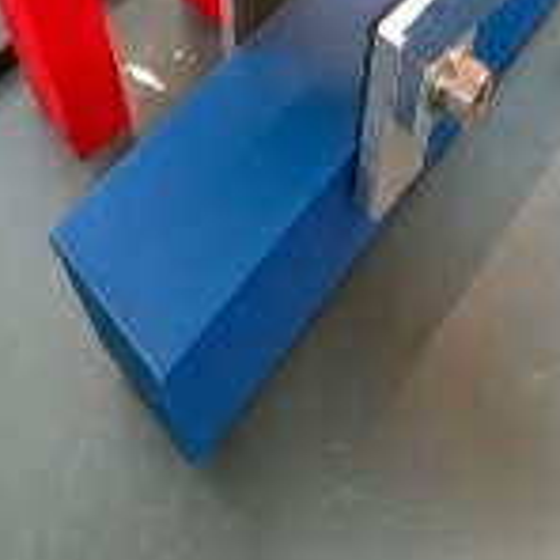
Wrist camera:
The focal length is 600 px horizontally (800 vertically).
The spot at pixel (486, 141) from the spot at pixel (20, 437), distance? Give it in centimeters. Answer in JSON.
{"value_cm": 14.9}
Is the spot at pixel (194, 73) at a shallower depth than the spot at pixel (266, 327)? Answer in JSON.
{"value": false}
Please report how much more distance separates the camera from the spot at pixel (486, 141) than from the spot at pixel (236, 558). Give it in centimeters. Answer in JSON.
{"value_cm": 4.8}
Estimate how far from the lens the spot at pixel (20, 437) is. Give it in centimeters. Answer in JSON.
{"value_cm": 15.2}
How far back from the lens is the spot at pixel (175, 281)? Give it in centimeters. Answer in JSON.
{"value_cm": 13.1}
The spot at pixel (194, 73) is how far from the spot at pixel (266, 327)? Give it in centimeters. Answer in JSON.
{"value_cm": 8.5}
